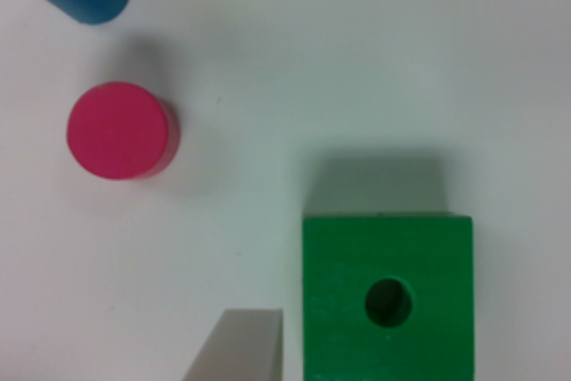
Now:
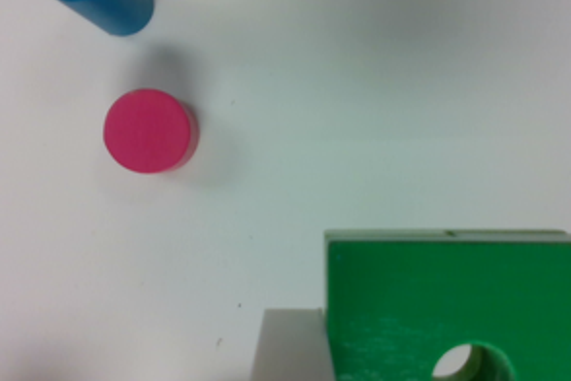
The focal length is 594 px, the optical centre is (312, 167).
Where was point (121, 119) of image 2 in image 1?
[87, 116]
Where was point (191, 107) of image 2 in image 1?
[170, 105]
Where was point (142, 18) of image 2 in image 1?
[116, 5]
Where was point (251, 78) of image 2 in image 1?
[238, 74]
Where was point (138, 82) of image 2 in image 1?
[110, 76]
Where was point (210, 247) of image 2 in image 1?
[190, 264]
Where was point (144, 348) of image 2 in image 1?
[113, 380]
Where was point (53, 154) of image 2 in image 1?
[12, 157]
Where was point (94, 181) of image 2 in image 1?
[58, 189]
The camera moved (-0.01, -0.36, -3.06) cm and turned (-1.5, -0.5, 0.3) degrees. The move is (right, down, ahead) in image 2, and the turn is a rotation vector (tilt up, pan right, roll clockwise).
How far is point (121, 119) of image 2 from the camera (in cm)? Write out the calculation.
Same point in image 1: (87, 116)
Lens distortion: small
Without the rotation = (87, 116) rotated by (1.5, 0.5, -0.3) degrees = (92, 102)
Disparity in x = 92 - 121 = -29 px
Pixels from centre = 92 - 312 = -220 px
Depth = (focal length · move right - pixels from centre · move ahead) / disparity = (594 · (-0.01) - (-220) · (-3.06)) / (-29) = (-5.94 - 673.2) / (-29) = -679.14 / (-29) = 23.4 cm
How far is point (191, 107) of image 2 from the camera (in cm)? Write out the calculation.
Same point in image 1: (170, 105)
Lens distortion: small
Without the rotation = (170, 105) rotated by (1.5, 0.5, -0.3) degrees = (175, 90)
Disparity in y = 90 - 107 = -17 px
Pixels from centre = 90 - 167 = -77 px
Depth = (focal length · move down - pixels from centre · move ahead) / disparity = (594 · (-0.36) - (-77) · (-3.06)) / (-17) = (-213.84 - 235.62) / (-17) = -449.46 / (-17) = 26.4 cm
